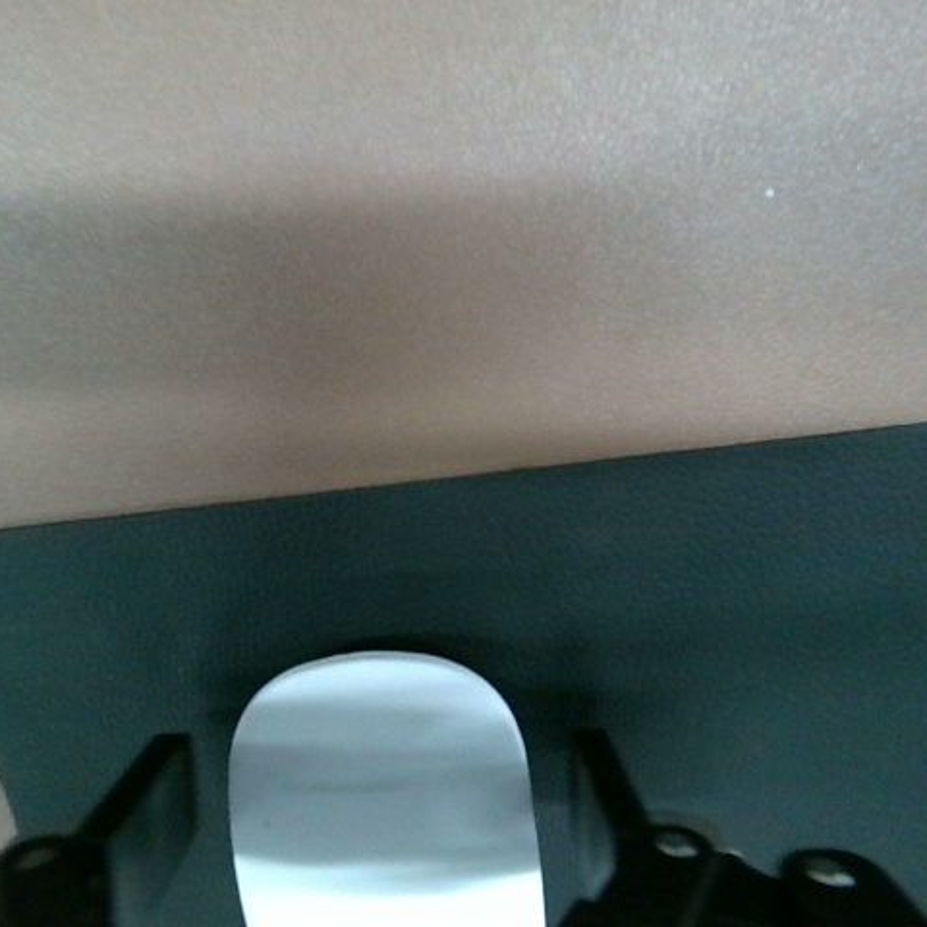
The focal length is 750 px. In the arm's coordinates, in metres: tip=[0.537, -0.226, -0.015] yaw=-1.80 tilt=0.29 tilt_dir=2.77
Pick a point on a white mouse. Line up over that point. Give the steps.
White mouse: pixel (381, 800)
Where the gripper would land: (383, 754)
Error right in the image ≈ 0.000 m
Error up in the image ≈ -0.001 m
Image right, in the arm's axes = (cos(yaw), sin(yaw)) = (cos(-1.80), sin(-1.80)) = (-0.227, -0.974)
Image up, in the arm's axes = (-sin(yaw), cos(yaw)) = (0.974, -0.227)
Move = error right × image right + error up × image up = 0.000 × (-0.227, -0.974) + (-0.001) × (0.974, -0.227) = (-0.001, 0.000) m
Target = tip + move = (0.537, -0.226) + (-0.001, 0.000) = (0.536, -0.226) m
Distance to move = √((-0.001)² + 0.000²) = 0.001 m
Lined up before the move (within 0.02 m)? 0.001 < 0.02, so yes
